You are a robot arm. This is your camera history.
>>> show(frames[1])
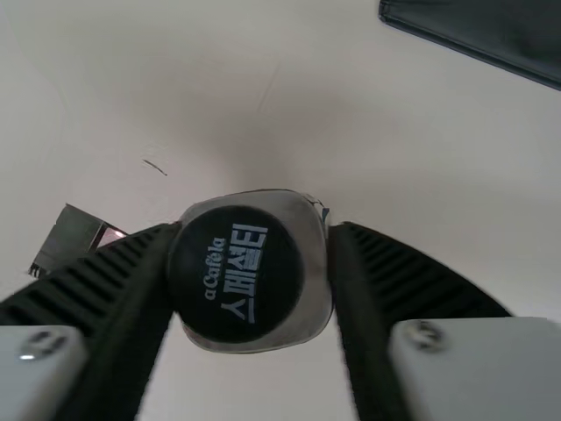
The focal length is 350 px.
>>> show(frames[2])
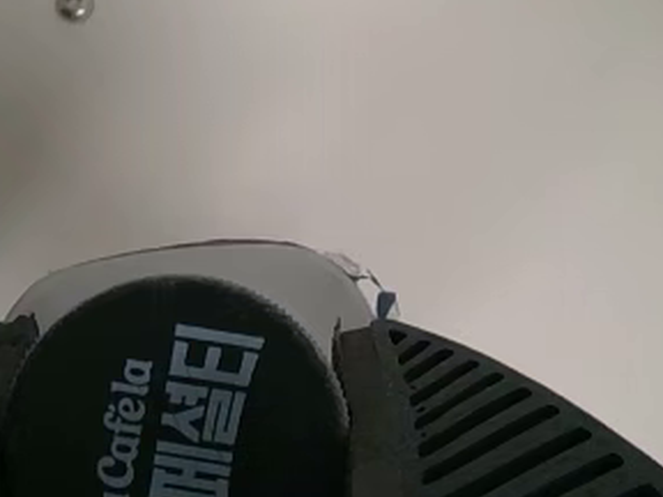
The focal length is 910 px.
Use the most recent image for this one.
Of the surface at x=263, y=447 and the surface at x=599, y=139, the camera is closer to the surface at x=263, y=447.
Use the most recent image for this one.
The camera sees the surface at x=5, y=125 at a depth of 30 centimetres.
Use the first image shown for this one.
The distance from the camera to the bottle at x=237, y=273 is 9 centimetres.
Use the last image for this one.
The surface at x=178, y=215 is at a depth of 30 centimetres.
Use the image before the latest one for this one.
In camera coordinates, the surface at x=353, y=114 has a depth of 27 centimetres.
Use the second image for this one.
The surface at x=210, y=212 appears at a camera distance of 30 centimetres.
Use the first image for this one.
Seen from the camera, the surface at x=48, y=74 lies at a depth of 28 centimetres.
